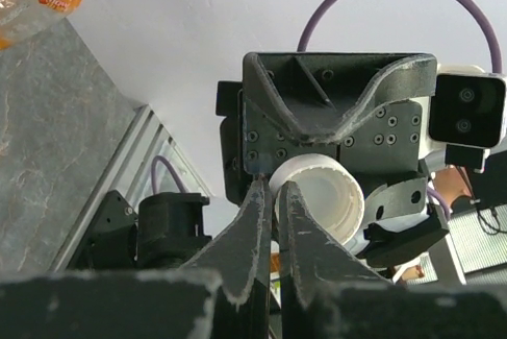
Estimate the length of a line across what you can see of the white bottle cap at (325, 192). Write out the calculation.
Physical size ≈ 3.3 cm
Endpoints: (284, 163), (362, 219)
Apparent size = √((362 - 284)² + (219 - 163)²) = 96 px
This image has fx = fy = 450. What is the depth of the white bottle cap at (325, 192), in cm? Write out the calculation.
Distance = focal length · physical size / apparent size = 450 · 3.3 / 96 = 15.5 cm
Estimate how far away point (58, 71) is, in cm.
58.9
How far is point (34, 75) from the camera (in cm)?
54.2
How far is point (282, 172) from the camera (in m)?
0.146
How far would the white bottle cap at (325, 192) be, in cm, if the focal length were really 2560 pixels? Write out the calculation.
Distance = focal length · physical size / apparent size = 2560 · 3.3 / 96 = 88.0 cm
